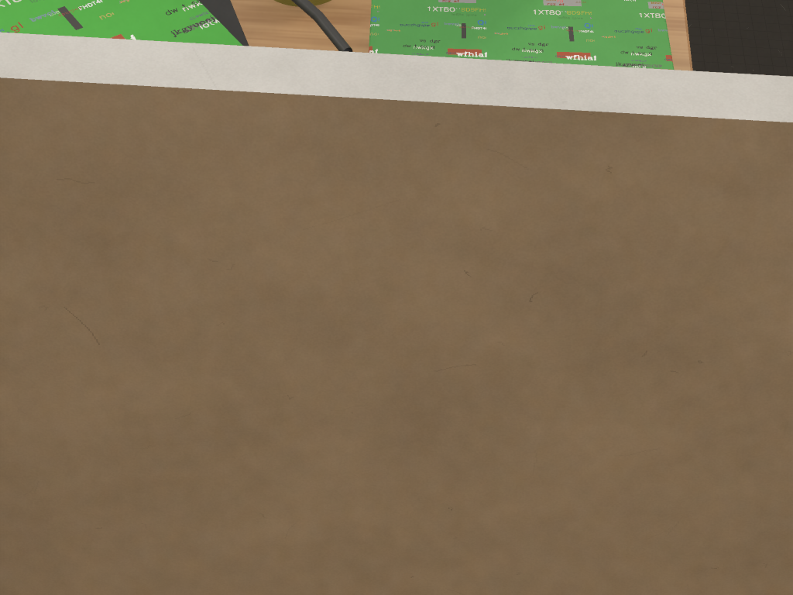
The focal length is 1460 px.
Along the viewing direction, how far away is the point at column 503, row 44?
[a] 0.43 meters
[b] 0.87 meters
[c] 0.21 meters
[b] 0.87 meters
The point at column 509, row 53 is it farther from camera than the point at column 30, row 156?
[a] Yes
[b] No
[a] Yes
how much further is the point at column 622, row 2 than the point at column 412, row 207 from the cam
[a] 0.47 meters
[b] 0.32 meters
[a] 0.47 meters
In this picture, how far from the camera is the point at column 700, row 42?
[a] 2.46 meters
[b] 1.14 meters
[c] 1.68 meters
[a] 2.46 meters
